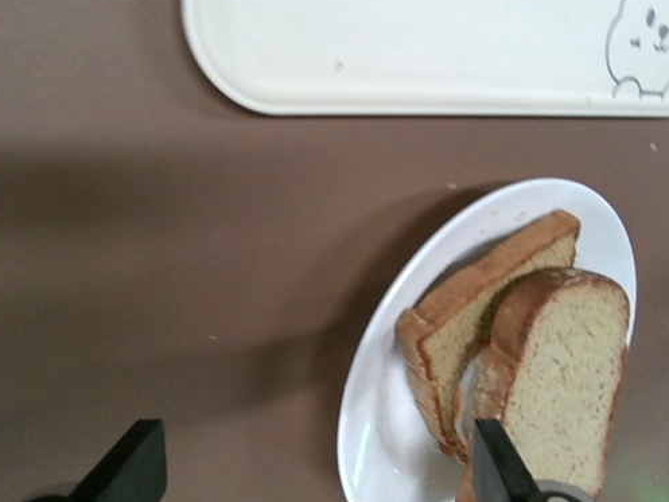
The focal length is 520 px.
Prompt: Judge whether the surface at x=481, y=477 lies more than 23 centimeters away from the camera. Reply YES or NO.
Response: NO

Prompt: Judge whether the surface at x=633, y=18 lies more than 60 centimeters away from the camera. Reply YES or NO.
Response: NO

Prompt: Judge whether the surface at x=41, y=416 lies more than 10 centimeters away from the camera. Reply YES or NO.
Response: YES

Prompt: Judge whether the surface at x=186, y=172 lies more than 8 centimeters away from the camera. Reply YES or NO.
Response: YES

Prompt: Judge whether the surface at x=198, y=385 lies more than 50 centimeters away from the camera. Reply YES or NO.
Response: NO

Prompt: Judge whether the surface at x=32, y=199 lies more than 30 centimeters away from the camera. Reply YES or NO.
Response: NO

